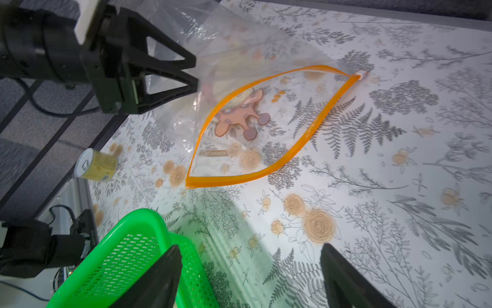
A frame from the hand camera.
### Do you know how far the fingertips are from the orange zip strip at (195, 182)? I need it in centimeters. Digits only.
26.1

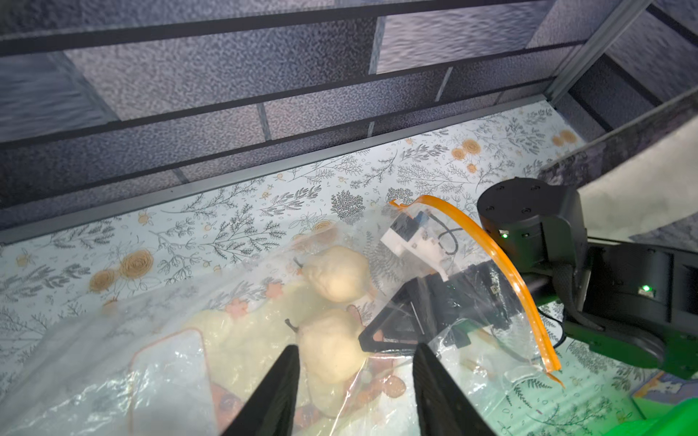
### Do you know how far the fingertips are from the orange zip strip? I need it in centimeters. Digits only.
20.6

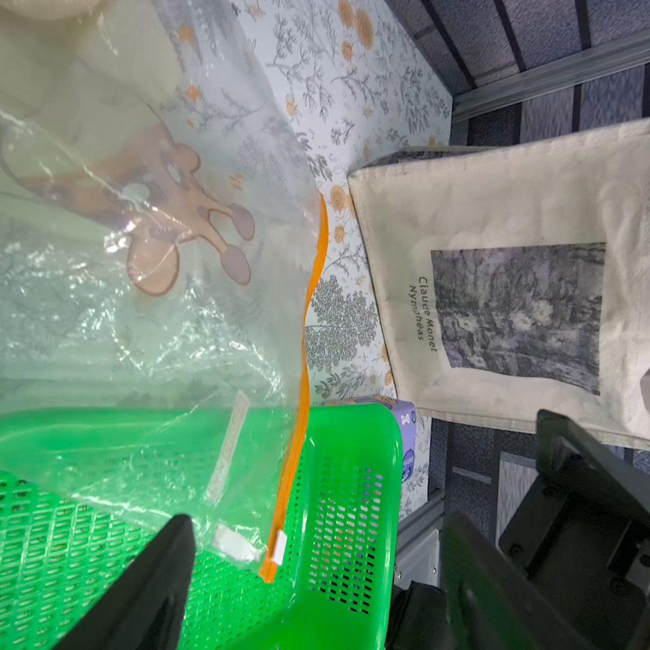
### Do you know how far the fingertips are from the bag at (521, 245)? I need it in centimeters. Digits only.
37.3

